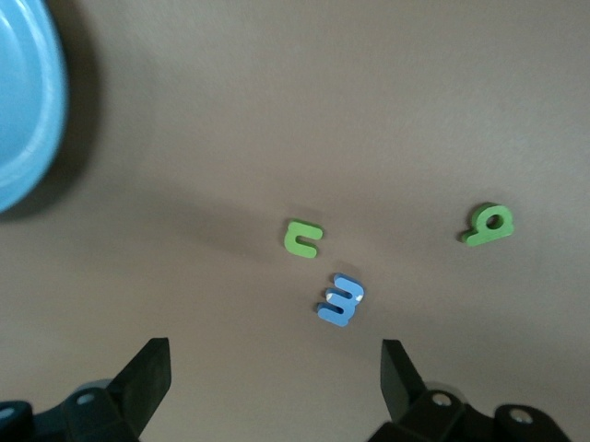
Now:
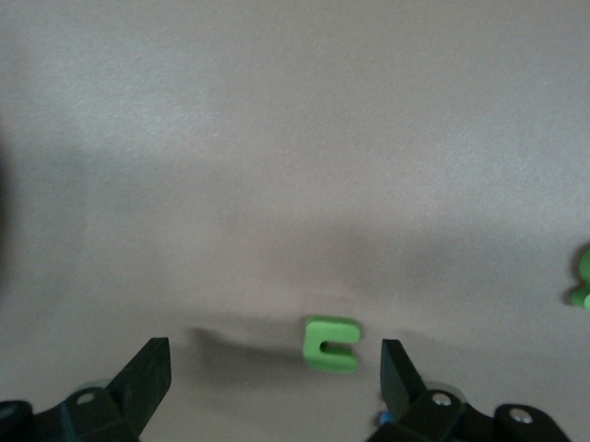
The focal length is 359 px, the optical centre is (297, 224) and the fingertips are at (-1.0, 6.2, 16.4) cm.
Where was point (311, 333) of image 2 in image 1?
[291, 229]
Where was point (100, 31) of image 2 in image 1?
out of view
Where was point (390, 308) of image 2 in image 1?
[345, 223]
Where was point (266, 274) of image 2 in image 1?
[268, 186]
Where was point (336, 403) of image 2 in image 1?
[300, 277]
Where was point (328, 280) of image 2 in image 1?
[308, 197]
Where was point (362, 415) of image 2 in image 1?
[315, 287]
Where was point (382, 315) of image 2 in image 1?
[339, 227]
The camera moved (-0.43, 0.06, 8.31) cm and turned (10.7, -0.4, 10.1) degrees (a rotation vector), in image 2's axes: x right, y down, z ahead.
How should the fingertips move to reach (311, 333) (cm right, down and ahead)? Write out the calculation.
Same point in image 1: (291, 229)
Lens distortion: small
With the camera's turn undone = (291, 229) rotated by (-10.7, 0.4, -10.1) degrees = (300, 297)
Parallax in y = 297 − 333 = -36 px
Pixels from centre = 297 − 224 = 73 px
Depth = (focal length × move down − pixels from centre × move ahead) ÷ parallax = (359 × 0.06 − 73 × 8.31) ÷ (-36) = (21.54 − 606.63) ÷ (-36) = -585.09 ÷ (-36) = 16.3 cm
Right of the camera = (x − centre x) × depth ÷ focal length = (311 − 297) × 16.3 ÷ 359 = 0.6 cm
Down from the camera = (y − centre y) × depth ÷ focal length = (333 − 224) × 16.3 ÷ 359 = 4.9 cm
Offset = (right, down, depth) − fingertips = (0.6, 4.9, 16.3) − (-1.0, 6.2, 16.4) = (1.6, -1.3, -0.1) cm
If I closed now, would that point be between the fingertips? maybe
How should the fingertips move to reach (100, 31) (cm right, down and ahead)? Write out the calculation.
Same point in image 1: out of view, so can't triangulate
Depth by eye ≈ 14.9 cm
Right of the camera ≈ -8.3 cm
Down from the camera ≈ -8.1 cm
Offset = (right, down, depth) − fingertips = (-8.3, -8.1, 14.9) − (-1.0, 6.2, 16.4) = (-7.3, -14.3, -1.5) cm
If I closed now, would that point be between the fingertips? no
